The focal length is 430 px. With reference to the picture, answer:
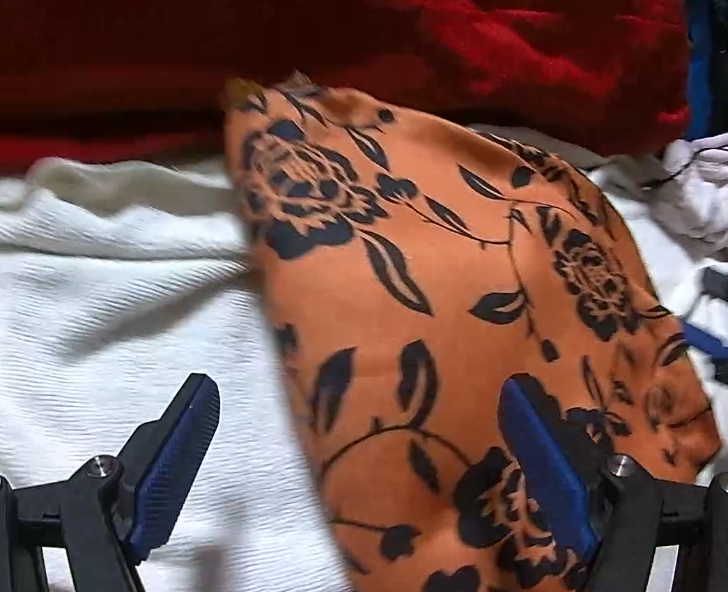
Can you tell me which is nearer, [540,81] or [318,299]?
[318,299]

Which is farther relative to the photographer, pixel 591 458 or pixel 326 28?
pixel 326 28

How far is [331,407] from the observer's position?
13.0 centimetres

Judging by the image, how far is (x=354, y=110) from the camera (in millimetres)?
214

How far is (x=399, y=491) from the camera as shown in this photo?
0.122 metres

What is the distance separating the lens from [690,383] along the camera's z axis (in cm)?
20.8

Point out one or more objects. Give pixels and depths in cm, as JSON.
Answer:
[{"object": "orange floral cloth", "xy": [449, 316], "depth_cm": 14.6}]

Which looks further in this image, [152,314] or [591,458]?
[152,314]

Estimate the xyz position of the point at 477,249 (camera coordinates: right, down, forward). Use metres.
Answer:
(0.047, -0.019, 0.172)

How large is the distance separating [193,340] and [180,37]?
19.3cm

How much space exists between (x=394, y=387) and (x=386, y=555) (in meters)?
0.058

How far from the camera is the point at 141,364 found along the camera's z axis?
15.8 cm

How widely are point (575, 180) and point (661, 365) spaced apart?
5.31 inches

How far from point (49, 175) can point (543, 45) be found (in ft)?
1.372

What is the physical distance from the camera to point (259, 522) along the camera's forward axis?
0.475 feet

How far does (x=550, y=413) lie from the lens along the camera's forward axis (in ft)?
0.319

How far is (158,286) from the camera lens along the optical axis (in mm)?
174

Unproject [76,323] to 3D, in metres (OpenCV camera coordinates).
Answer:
(-0.123, 0.014, 0.154)
